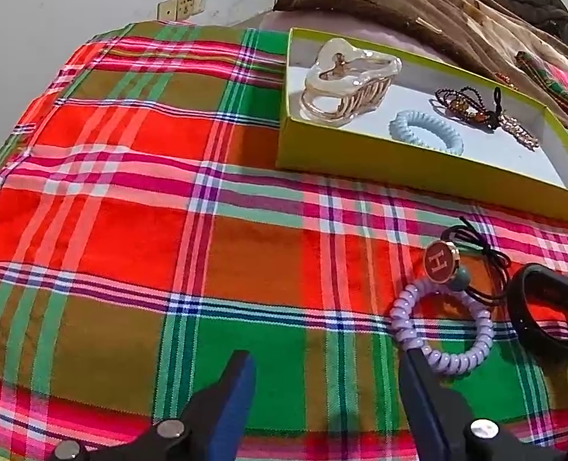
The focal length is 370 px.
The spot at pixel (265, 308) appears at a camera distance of 14.8 cm.
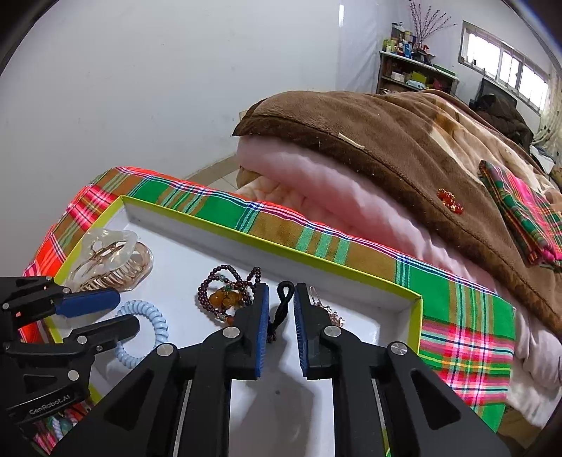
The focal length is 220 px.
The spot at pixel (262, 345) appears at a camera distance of 7.4 cm.
